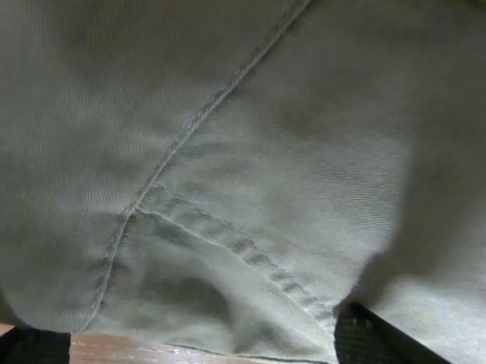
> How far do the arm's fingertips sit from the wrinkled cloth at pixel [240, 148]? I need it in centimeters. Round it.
5 cm
